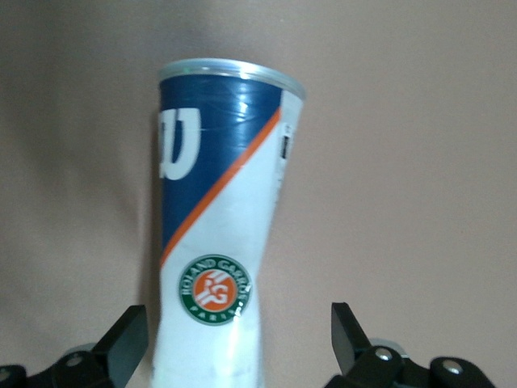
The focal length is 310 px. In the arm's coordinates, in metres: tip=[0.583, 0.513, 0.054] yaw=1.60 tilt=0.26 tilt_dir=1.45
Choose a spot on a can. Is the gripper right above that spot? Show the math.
Can: at (230, 112)
Going straight down, the gripper lands at: (239, 309)
Offset right in the picture ≈ -0.005 m
Offset up in the picture ≈ 0.098 m
Picture right, in the arm's axes = (cos(yaw), sin(yaw)) = (cos(1.60), sin(1.60)) = (-0.029, 1.000)
Picture up, in the arm's axes = (-sin(yaw), cos(yaw)) = (-1.000, -0.029)
Move = offset right × picture right + offset up × picture up = -0.005 × (-0.029, 1.000) + 0.098 × (-1.000, -0.029) = (-0.098, -0.008) m
New position = tip + move = (0.583, 0.513) + (-0.098, -0.008) = (0.485, 0.505) m
Distance to move = √((-0.098)² + (-0.008)²) = 0.098 m
Lined up (within 0.02 m)? 0.098 ≥ 0.02, so no
